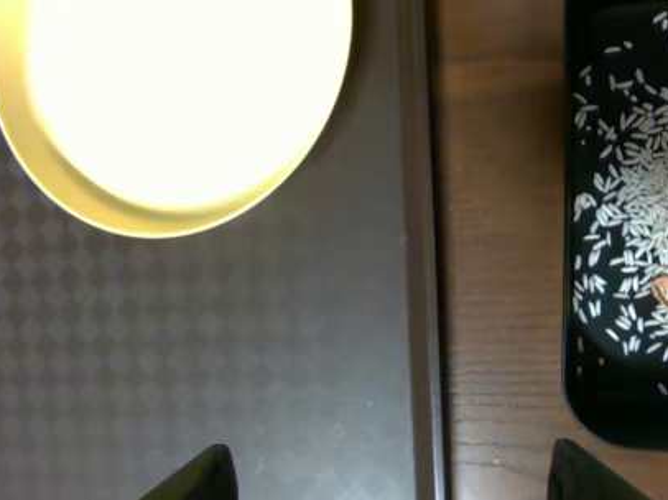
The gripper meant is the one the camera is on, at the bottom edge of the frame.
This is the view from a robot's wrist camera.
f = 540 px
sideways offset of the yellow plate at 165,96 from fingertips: left by 10.8 cm
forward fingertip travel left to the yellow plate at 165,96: 20.5 cm
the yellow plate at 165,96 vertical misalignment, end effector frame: up by 5.1 cm
